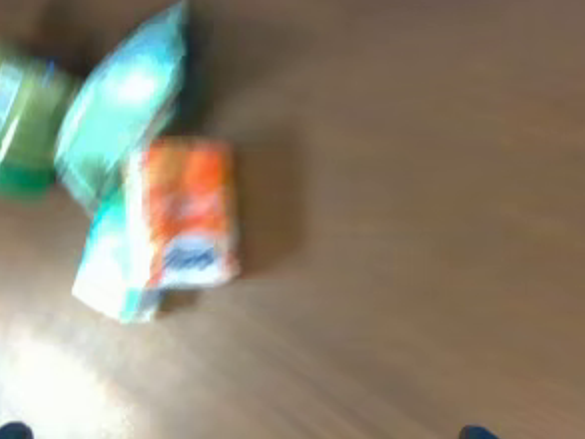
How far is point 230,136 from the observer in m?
0.379

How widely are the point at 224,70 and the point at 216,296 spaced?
0.440 ft

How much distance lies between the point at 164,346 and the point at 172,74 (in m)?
0.163

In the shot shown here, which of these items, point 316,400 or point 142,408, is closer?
point 316,400

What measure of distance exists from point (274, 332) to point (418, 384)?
0.273 ft

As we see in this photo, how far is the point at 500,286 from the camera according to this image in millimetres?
295

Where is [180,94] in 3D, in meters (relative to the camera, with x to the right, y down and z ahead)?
(-0.071, -0.078, 0.402)

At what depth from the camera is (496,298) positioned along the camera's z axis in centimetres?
29.6

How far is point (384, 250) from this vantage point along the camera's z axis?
0.325 m

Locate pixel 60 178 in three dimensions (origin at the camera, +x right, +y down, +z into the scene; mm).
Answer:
(-168, -29, 455)

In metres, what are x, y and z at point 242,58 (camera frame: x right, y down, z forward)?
(-0.030, -0.094, 0.379)

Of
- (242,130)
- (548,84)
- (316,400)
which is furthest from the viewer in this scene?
(242,130)

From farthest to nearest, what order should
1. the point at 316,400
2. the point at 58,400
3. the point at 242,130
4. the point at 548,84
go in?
the point at 58,400, the point at 242,130, the point at 316,400, the point at 548,84

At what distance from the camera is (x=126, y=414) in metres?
0.404

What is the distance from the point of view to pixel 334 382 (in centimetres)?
33.3

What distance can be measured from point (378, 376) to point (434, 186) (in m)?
0.096

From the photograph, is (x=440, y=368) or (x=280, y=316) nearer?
(x=440, y=368)

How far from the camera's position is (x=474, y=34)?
12.23 inches

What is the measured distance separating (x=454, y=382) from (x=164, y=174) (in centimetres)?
18.0

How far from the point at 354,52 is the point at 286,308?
140 mm

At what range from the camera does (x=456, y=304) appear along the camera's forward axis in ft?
1.000

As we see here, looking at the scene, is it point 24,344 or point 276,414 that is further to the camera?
point 24,344

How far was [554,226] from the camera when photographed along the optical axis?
0.286m
